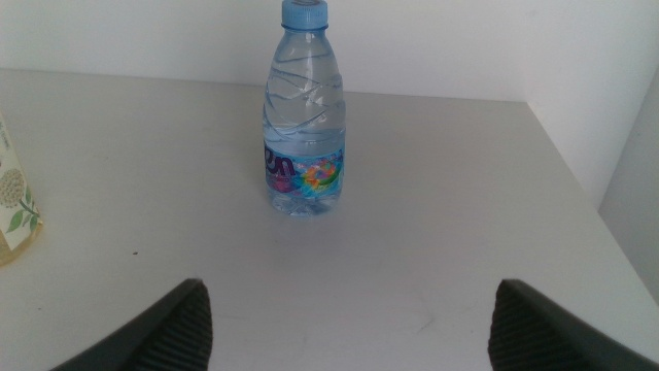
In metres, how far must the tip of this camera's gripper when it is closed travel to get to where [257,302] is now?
0.20

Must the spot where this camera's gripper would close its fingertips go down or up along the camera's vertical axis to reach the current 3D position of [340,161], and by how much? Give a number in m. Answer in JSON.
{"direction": "up", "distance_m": 0.054}

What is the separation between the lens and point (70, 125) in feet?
1.72

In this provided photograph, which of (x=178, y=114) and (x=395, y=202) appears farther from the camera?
(x=178, y=114)

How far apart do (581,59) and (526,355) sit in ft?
1.96

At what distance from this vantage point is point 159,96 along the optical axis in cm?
60.8

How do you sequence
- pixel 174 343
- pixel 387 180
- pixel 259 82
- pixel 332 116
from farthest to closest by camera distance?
pixel 259 82 > pixel 387 180 > pixel 332 116 > pixel 174 343

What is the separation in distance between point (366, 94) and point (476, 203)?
10.90 inches

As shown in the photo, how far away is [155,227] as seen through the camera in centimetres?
37.2

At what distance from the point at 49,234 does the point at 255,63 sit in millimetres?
347

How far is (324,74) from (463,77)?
1.103 ft

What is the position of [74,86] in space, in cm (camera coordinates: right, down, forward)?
(-33.2, -13.6, 62.6)

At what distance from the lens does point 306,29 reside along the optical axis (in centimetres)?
32.1

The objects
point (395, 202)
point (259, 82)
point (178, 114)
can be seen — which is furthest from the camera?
point (259, 82)

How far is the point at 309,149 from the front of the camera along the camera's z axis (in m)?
0.35

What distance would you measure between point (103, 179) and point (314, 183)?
20.4 centimetres

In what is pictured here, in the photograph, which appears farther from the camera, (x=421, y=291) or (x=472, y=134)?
(x=472, y=134)

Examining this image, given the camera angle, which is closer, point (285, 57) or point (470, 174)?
point (285, 57)

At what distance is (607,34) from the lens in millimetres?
569

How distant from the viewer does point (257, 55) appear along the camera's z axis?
1.996 feet

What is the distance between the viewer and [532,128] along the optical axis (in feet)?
1.86

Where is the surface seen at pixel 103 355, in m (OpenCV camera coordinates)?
(-0.037, 0.028, 0.080)

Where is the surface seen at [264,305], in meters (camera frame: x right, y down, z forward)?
(-0.038, 0.077, 0.303)

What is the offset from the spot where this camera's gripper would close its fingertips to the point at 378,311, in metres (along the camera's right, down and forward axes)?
(0.029, 0.048, 0.184)

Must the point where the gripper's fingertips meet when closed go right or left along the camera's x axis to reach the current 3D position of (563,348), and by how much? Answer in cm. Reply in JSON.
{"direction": "right", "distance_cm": 3.7}

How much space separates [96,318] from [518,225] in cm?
32.6

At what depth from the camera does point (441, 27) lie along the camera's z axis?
577mm
